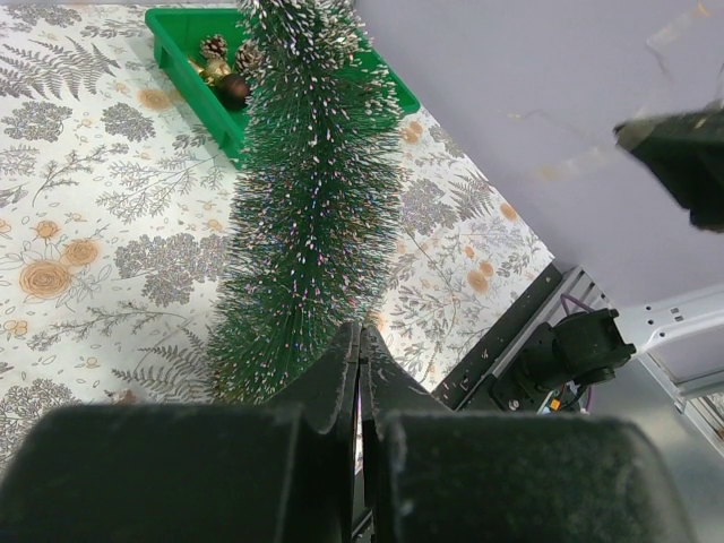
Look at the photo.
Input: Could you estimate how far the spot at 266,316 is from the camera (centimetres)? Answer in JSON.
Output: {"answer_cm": 27.2}
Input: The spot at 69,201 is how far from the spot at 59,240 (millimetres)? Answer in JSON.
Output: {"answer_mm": 49}
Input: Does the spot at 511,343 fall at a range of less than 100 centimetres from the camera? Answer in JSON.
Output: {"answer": true}
